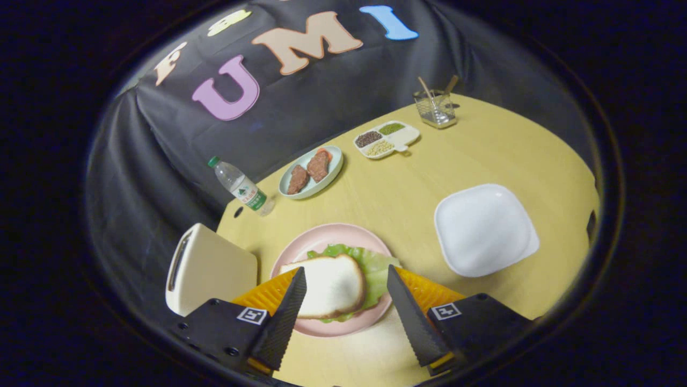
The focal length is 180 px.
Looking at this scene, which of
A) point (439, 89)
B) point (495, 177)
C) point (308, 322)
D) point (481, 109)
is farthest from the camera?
point (439, 89)

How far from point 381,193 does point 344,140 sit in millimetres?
346

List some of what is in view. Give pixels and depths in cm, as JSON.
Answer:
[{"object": "round pink plate", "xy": [322, 242], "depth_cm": 28.2}, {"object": "cream toaster", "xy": [209, 266], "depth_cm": 20.8}, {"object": "empty white square tray", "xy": [485, 228], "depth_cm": 17.7}, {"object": "yellow wooden counter", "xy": [483, 156], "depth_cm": 26.6}]

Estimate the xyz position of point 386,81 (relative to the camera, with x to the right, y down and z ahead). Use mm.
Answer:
(158, -574, 567)

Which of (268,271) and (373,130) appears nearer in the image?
(268,271)

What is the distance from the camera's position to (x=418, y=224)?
24.4 centimetres

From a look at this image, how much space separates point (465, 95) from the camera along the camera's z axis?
1.838 feet

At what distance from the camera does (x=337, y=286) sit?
0.191m

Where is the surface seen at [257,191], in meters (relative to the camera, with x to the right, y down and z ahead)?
(-0.247, -0.027, 0.430)

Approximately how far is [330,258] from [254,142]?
717 millimetres

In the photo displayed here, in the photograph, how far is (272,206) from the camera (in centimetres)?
46.9

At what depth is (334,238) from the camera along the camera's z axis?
10.80 inches

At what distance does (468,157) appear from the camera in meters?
0.284

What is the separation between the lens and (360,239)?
247mm

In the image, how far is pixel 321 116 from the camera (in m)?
0.663

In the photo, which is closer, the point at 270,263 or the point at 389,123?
the point at 270,263

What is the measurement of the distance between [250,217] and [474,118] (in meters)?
0.776
